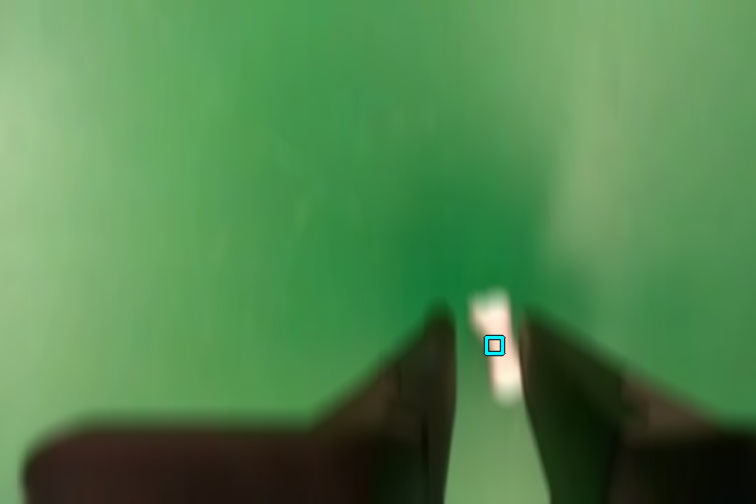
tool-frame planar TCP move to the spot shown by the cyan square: Right: 0.1 inches and down: 0.7 inches
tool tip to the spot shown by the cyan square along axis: 0.8 inches
